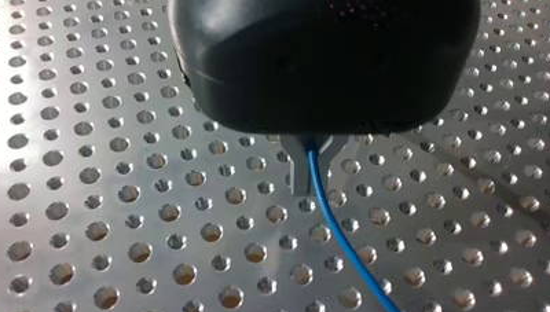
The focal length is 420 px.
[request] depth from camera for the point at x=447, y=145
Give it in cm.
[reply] 20.9 centimetres.
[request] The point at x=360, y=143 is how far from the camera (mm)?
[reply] 206 millimetres.
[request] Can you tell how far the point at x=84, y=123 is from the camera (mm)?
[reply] 202 millimetres.
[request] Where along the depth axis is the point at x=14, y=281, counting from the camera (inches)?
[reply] 6.1 inches.
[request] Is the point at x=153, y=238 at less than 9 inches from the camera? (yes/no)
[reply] Yes.
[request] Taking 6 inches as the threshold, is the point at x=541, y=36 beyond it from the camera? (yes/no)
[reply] Yes.
